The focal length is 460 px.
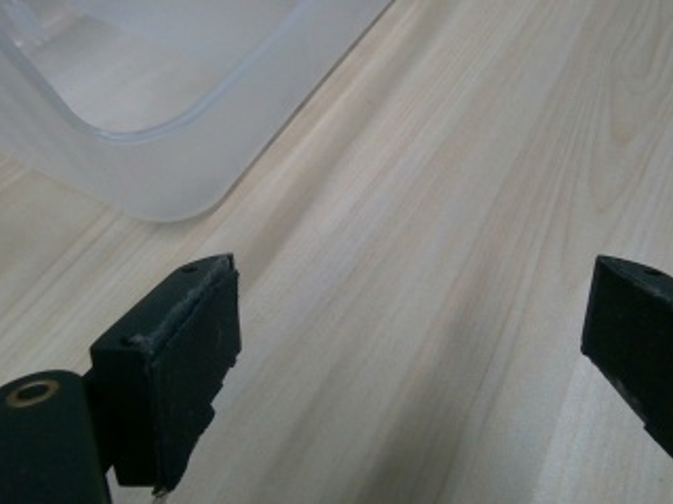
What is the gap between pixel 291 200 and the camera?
0.17 metres

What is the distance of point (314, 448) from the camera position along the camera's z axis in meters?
0.13

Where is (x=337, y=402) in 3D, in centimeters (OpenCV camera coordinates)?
(0.1, 4.5, 13.6)

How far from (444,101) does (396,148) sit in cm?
3.8

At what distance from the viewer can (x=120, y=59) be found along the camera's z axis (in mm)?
213

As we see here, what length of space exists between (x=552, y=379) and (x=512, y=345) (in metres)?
0.02

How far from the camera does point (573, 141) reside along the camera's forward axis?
19.1 centimetres

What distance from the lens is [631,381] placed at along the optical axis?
0.08m

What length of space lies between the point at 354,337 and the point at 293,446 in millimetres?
37

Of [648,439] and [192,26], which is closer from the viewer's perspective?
[648,439]

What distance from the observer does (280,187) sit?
0.18 metres

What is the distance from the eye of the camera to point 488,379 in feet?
0.45

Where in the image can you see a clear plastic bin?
(137, 158)

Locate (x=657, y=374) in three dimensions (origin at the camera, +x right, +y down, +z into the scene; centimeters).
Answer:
(5.4, 2.1, 7.3)

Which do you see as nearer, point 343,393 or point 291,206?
point 343,393

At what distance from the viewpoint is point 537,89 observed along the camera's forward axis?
0.682ft

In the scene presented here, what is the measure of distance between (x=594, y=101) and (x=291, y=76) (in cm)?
14.2

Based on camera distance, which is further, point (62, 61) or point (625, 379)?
point (62, 61)
